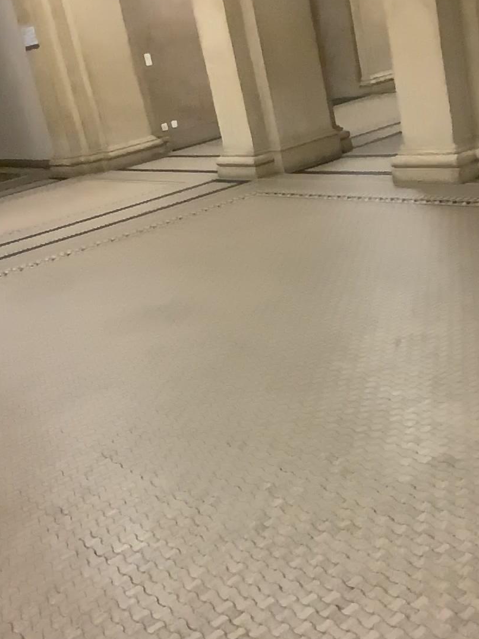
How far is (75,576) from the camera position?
8.83 feet

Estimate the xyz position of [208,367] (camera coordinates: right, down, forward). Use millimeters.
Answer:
(-131, 207, 4122)

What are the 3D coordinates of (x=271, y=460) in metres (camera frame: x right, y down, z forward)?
(0.11, 0.47, 3.12)

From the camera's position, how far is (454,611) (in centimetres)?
214

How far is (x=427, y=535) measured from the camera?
247 cm

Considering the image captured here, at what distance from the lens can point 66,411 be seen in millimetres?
3981

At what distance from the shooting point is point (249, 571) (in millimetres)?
2504

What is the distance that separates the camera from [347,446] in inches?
122

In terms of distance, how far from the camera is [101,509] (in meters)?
3.05

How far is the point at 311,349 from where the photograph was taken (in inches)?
160

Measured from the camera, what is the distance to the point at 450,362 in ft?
11.8
